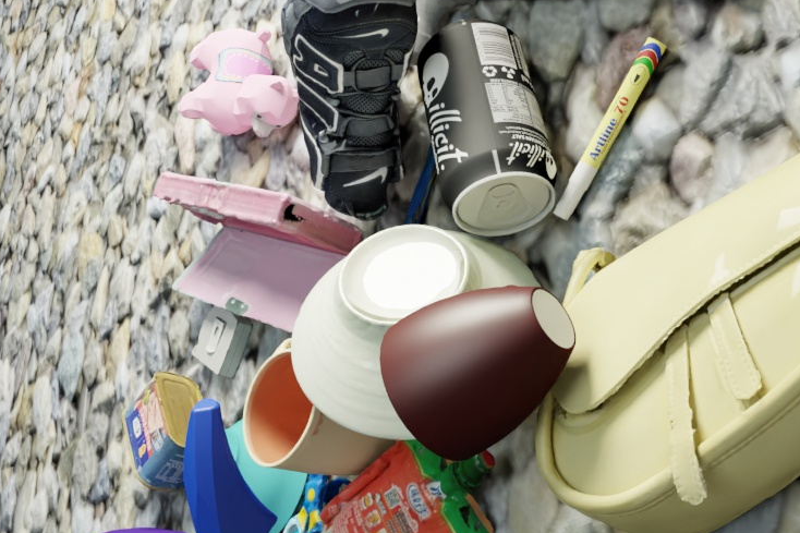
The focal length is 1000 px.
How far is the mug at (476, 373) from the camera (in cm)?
56.1
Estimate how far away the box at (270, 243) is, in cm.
89.7
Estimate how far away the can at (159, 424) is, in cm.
93.2
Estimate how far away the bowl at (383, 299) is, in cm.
65.6
